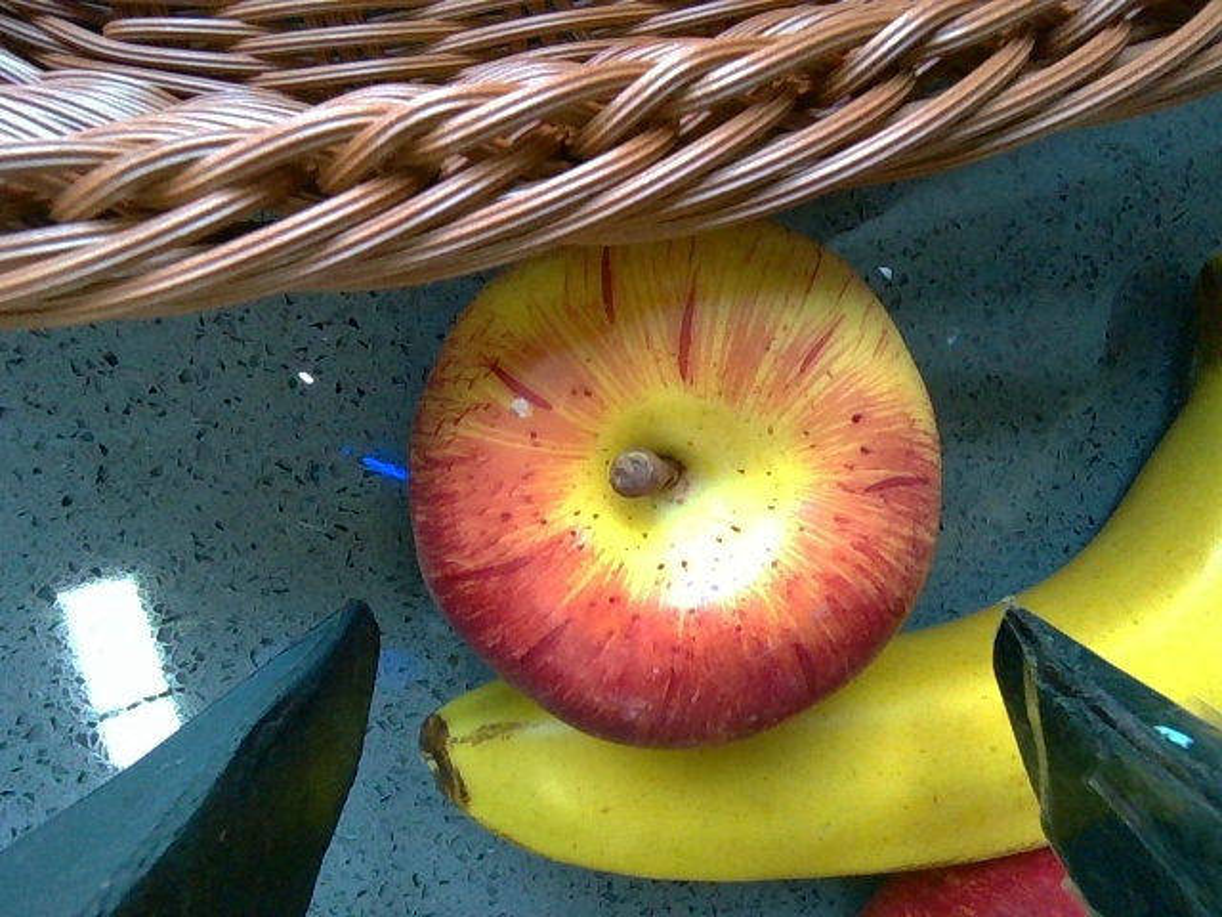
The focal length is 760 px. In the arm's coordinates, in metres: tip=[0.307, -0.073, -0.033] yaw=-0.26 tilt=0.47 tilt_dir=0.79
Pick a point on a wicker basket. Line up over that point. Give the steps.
Wicker basket: at (205, 153)
Where the gripper would land: (677, 629)
Gap right in the picture ≈ -0.052 m
Gap up in the picture ≈ 0.051 m
Picture right, in the arm's axes = (cos(yaw), sin(yaw)) = (cos(-0.26), sin(-0.26)) = (0.966, -0.257)
Picture up, in the arm's axes = (-sin(yaw), cos(yaw)) = (0.257, 0.966)
Move = gap right · picture right + gap up · picture up = -0.052 · (0.966, -0.257) + 0.051 · (0.257, 0.966) = (-0.037, 0.063) m
Target = tip + move = (0.307, -0.073) + (-0.037, 0.063) = (0.270, -0.010) m
Length of the move = √((-0.037)² + 0.063²) = 0.073 m
Lined up before moving (within 0.02 m)? 0.073 ≥ 0.02, so no
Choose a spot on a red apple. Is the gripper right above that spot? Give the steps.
Red apple: at (1024, 883)
Where the gripper would land: (677, 629)
Gap right in the picture ≈ 0.070 m
Gap up in the picture ≈ -0.054 m
Picture right, in the arm's axes = (cos(yaw), sin(yaw)) = (cos(-0.26), sin(-0.26)) = (0.966, -0.257)
Picture up, in the arm's axes = (-sin(yaw), cos(yaw)) = (0.257, 0.966)
Move = gap right · picture right + gap up · picture up = 0.070 · (0.966, -0.257) + (-0.054) · (0.257, 0.966) = (0.054, -0.070) m
Target = tip + move = (0.307, -0.073) + (0.054, -0.070) = (0.361, -0.143) m
Length of the move = √(0.054² + (-0.070)²) = 0.088 m
Lined up (within 0.02 m)? 0.088 ≥ 0.02, so no
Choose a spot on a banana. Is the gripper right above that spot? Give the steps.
Banana: at (898, 774)
Where the gripper would land: (677, 629)
Gap right in the picture ≈ 0.045 m
Gap up in the picture ≈ -0.032 m
Picture right, in the arm's axes = (cos(yaw), sin(yaw)) = (cos(-0.26), sin(-0.26)) = (0.966, -0.257)
Picture up, in the arm's axes = (-sin(yaw), cos(yaw)) = (0.257, 0.966)
Move = gap right · picture right + gap up · picture up = 0.045 · (0.966, -0.257) + (-0.032) · (0.257, 0.966) = (0.035, -0.042) m
Target = tip + move = (0.307, -0.073) + (0.035, -0.042) = (0.342, -0.115) m
Length of the move = √(0.035² + (-0.042)²) = 0.055 m
Lined up (within 0.02 m)? 0.055 ≥ 0.02, so no
